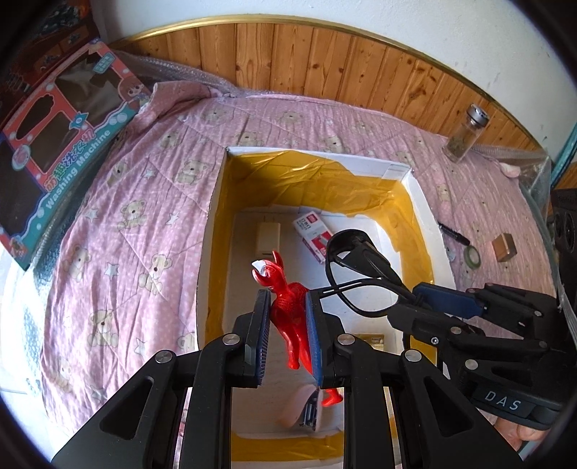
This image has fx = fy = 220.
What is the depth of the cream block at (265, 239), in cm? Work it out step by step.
Real span ≈ 2.9 cm
Endpoints: (256, 239), (279, 240)
Span in the image = √((279 - 256)² + (240 - 239)²) = 23 px
Distance = focal length × real span / span in the image = 220 × 2.9 / 23 = 27.7 cm
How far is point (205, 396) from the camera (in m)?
0.050
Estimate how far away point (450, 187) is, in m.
0.412
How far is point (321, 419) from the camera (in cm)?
19.6
